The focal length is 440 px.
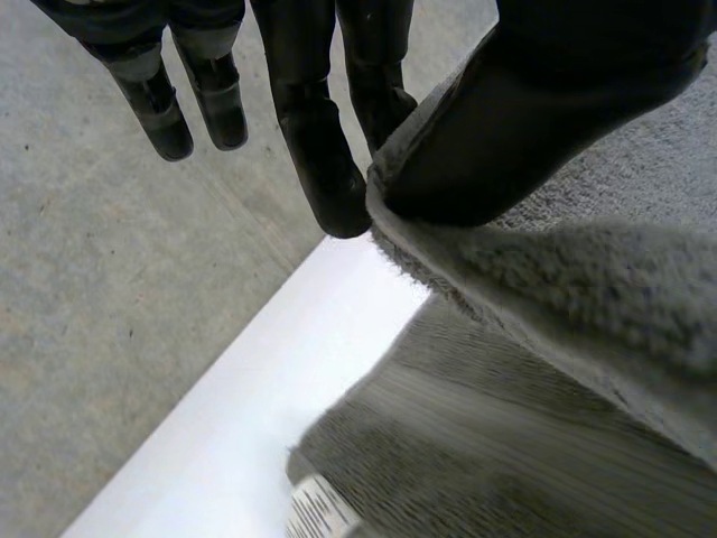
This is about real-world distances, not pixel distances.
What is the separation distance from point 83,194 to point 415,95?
1.938 feet

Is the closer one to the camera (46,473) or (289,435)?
(289,435)

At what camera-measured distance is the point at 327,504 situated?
20.8 centimetres

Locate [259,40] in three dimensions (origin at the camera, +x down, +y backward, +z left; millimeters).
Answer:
(-342, -644, 148)

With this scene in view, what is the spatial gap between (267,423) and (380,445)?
16.4cm

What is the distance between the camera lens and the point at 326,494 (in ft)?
0.703

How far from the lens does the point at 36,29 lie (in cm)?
48.4

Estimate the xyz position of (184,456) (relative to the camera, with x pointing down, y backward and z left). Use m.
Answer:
(0.174, -0.413, 0.166)

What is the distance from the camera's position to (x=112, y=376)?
50.0 centimetres

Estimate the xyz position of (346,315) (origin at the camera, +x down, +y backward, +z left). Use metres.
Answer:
(0.041, -0.421, 0.012)

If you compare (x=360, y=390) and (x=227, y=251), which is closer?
(x=360, y=390)

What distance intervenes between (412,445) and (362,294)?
22.8 centimetres

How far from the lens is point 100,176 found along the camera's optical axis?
0.509m

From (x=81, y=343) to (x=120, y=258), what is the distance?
10.4cm

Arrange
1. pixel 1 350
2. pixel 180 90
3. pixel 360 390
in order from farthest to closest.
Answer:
pixel 180 90 > pixel 1 350 > pixel 360 390

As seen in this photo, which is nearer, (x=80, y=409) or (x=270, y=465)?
(x=270, y=465)

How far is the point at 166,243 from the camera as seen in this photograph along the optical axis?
54.7 centimetres

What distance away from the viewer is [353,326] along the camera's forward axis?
39.5cm

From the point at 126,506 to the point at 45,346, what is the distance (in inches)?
7.48

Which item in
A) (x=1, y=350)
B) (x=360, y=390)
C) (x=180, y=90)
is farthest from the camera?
(x=180, y=90)

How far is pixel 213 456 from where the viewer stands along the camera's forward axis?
1.236 ft

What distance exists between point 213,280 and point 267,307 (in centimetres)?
8.0

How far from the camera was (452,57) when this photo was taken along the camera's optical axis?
905mm
